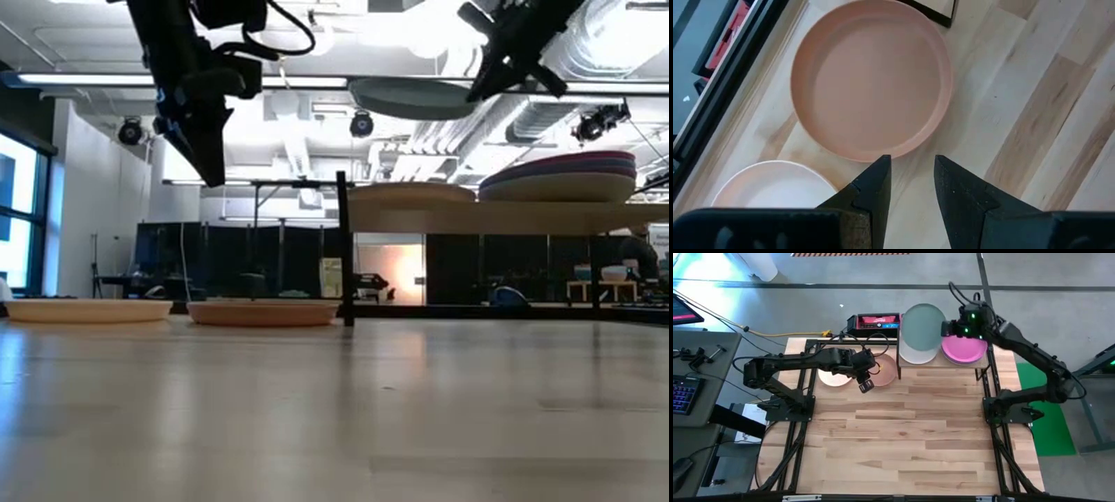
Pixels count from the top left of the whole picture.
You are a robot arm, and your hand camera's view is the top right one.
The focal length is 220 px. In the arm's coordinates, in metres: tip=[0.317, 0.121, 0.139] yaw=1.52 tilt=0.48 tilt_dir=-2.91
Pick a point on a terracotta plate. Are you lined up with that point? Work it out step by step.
Terracotta plate: pixel (872, 79)
Going straight down, the gripper lands at: (924, 157)
Offset right in the picture ≈ -0.060 m
Offset up in the picture ≈ 0.092 m
Picture right, in the arm's axes = (cos(yaw), sin(yaw)) = (cos(1.52), sin(1.52)) = (0.051, 0.999)
Picture up, in the arm's axes = (-sin(yaw), cos(yaw)) = (-0.999, 0.051)
Move = offset right × picture right + offset up × picture up = -0.060 × (0.051, 0.999) + 0.092 × (-0.999, 0.051) = (-0.095, -0.055) m
Target = tip + move = (0.317, 0.121) + (-0.095, -0.055) = (0.222, 0.066) m
Length of the move = √((-0.095)² + (-0.055)²) = 0.110 m
Lined up (within 0.02 m)? 0.110 ≥ 0.02, so no
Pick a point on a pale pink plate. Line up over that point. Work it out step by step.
Pale pink plate: pixel (777, 182)
Going straight down, the gripper lands at: (924, 157)
Offset right in the picture ≈ -0.180 m
Offset up in the picture ≈ -0.032 m
Picture right, in the arm's axes = (cos(yaw), sin(yaw)) = (cos(1.52), sin(1.52)) = (0.051, 0.999)
Picture up, in the arm's axes = (-sin(yaw), cos(yaw)) = (-0.999, 0.051)
Move = offset right × picture right + offset up × picture up = -0.180 × (0.051, 0.999) + (-0.032) × (-0.999, 0.051) = (0.023, -0.181) m
Target = tip + move = (0.317, 0.121) + (0.023, -0.181) = (0.340, -0.060) m
Length of the move = √(0.023² + (-0.181)²) = 0.182 m
Lined up before the move (within 0.02 m)? 0.182 ≥ 0.02, so no
